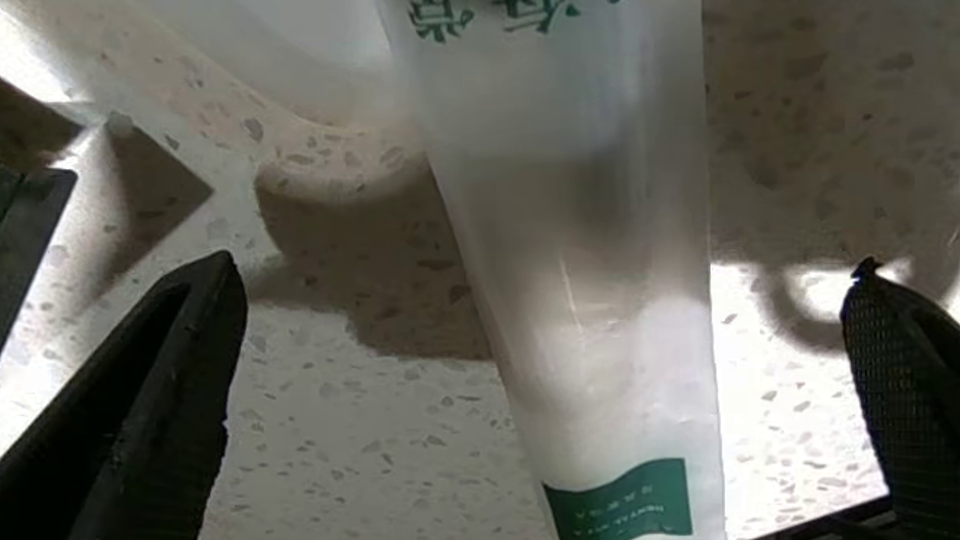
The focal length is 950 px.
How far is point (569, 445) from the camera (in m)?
0.162
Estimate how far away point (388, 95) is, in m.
0.126
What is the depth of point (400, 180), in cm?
13.7
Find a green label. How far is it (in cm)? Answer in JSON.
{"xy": [633, 505], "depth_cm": 18.6}
